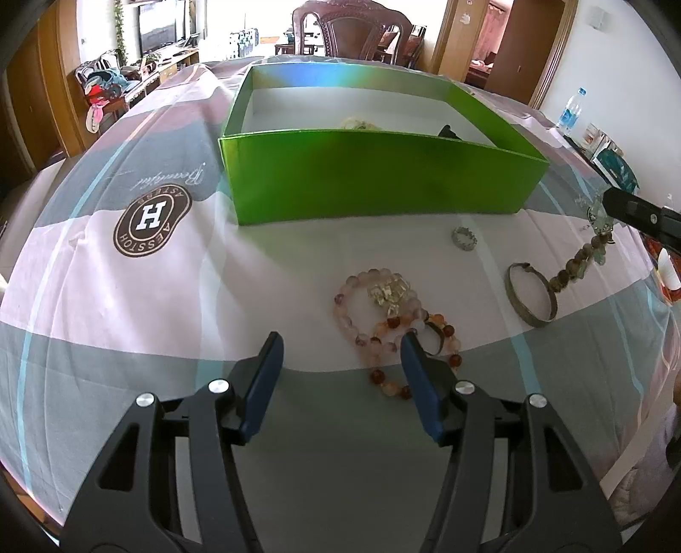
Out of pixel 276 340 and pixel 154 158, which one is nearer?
pixel 276 340

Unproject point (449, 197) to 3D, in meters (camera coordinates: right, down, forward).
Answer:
(0.089, -0.059, 0.198)

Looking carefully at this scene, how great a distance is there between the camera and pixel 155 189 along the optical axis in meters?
0.194

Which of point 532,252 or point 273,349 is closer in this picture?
point 273,349

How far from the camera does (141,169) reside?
212 mm

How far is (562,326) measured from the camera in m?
0.165

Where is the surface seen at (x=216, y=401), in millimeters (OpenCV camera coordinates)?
(-38, 41, 67)

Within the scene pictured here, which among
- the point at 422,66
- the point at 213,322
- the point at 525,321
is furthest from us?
the point at 422,66

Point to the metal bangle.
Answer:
(532, 296)

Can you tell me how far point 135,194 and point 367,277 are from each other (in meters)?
0.233

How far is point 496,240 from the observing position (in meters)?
0.209

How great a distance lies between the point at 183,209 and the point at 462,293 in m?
0.226

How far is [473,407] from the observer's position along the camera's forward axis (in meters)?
0.066

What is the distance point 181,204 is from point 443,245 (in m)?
0.217

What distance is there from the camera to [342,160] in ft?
0.493

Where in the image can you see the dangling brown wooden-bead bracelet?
(573, 268)

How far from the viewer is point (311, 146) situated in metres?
0.137

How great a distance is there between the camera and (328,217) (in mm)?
193

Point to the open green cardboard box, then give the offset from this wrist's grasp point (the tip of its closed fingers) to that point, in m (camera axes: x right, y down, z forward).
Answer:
(375, 179), offset (0.023, -0.096, 0.038)

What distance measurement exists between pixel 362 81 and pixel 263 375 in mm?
338
